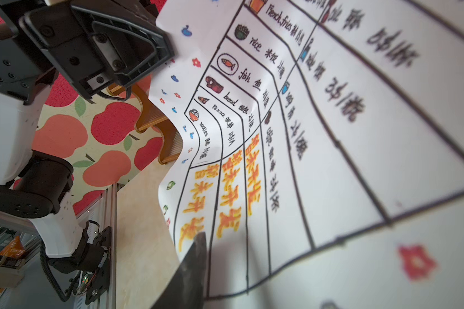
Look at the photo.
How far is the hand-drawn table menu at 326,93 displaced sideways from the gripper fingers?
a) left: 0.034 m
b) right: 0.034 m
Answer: b
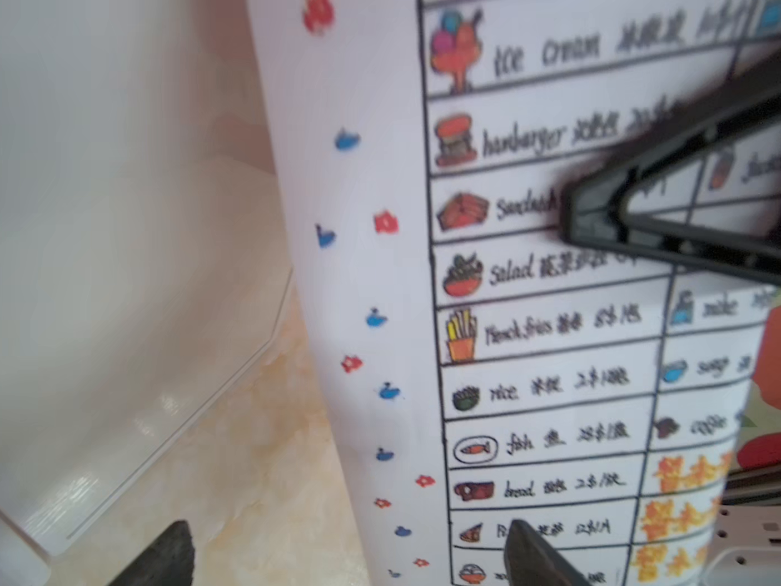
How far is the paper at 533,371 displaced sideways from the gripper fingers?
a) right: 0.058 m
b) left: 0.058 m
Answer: a
